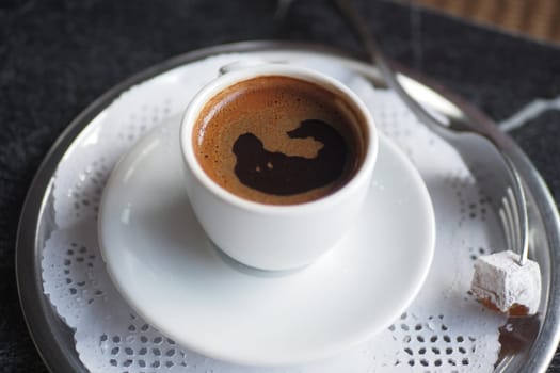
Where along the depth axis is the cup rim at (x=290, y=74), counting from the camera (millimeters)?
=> 416
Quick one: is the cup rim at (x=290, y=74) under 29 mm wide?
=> No.
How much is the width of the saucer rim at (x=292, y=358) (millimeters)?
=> 109
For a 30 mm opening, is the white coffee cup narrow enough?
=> No.
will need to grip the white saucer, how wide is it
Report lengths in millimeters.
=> 113
